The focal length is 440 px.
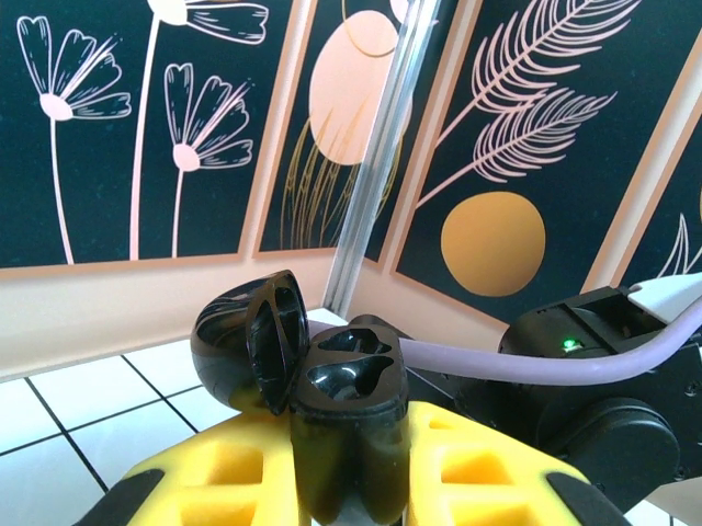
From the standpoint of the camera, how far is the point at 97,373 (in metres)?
0.490

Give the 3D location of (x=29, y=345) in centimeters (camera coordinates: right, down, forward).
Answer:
(-35.5, 8.9, 47.6)

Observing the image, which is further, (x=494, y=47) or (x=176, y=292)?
(x=494, y=47)

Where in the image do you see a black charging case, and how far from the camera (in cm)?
(349, 384), 8.3 cm

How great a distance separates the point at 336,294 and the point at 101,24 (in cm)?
60.4

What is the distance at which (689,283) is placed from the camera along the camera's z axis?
196mm

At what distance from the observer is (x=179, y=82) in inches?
19.54

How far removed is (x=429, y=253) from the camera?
2.619 ft

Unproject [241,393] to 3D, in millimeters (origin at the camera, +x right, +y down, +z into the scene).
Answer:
(-18, 22, 73)

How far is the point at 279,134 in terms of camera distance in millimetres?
643

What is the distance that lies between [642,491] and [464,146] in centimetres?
66.2

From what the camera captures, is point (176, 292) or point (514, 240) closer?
point (176, 292)

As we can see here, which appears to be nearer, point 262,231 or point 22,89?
point 22,89

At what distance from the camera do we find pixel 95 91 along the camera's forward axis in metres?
0.434

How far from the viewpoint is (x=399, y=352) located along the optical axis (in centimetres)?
8.7

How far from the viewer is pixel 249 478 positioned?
0.233 ft

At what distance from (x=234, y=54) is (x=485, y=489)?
0.582 meters

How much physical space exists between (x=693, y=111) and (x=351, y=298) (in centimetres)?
62.5
